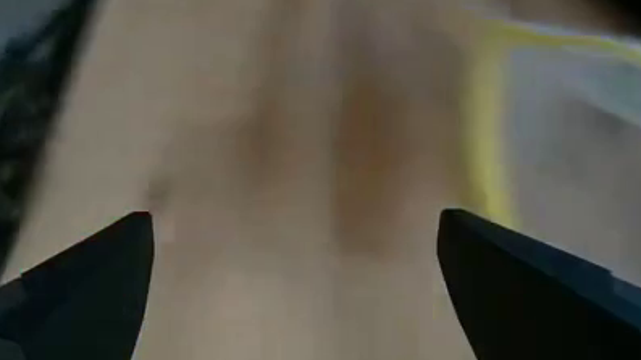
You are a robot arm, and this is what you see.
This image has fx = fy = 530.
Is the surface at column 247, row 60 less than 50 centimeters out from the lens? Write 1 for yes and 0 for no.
1
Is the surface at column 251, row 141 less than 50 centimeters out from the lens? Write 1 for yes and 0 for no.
1
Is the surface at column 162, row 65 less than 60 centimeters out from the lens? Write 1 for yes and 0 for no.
1
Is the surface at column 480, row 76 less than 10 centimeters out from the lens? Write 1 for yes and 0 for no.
0
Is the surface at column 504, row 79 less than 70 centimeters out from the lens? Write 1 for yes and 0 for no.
1
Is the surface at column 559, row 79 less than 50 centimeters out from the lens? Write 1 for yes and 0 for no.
1
